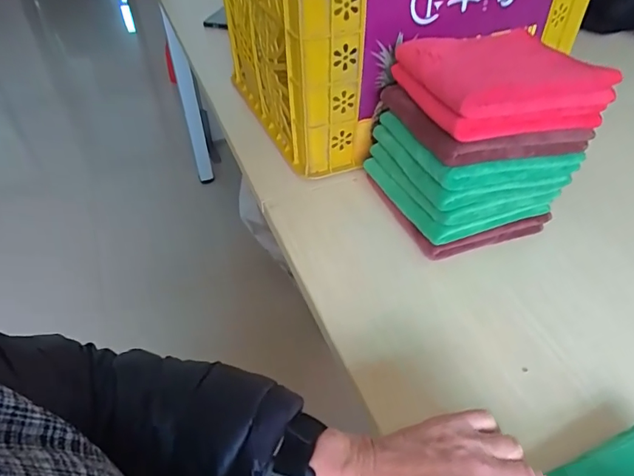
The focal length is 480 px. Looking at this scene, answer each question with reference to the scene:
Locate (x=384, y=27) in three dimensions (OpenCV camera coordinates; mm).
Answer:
(87, -272, 614)

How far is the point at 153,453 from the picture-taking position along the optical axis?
292 mm

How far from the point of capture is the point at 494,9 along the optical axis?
65.9 centimetres

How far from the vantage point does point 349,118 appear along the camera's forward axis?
66.8 cm

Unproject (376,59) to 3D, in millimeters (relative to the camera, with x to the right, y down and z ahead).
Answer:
(78, -235, 627)

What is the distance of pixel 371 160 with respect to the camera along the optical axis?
2.138 feet

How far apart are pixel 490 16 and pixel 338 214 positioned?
349 millimetres

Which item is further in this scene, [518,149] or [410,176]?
[410,176]

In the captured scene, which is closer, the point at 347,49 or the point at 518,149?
the point at 518,149

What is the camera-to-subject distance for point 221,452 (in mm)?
294

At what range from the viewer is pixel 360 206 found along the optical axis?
2.197 feet

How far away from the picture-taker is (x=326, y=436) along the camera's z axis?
0.324 metres

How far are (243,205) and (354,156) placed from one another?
3.487 ft

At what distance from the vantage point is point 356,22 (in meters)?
0.598

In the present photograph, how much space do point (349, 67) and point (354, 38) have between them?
3.9cm

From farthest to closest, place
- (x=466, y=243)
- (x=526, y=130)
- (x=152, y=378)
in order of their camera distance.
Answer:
(x=466, y=243), (x=526, y=130), (x=152, y=378)

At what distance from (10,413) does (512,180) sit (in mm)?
487

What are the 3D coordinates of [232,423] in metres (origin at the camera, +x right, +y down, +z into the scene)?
(-0.055, 0.120, 0.307)

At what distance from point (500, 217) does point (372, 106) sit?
236 mm

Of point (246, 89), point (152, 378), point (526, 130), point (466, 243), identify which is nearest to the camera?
point (152, 378)

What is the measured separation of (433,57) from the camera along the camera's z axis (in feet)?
1.744

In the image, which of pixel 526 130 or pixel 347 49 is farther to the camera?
pixel 347 49

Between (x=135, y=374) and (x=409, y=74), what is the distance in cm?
44.0
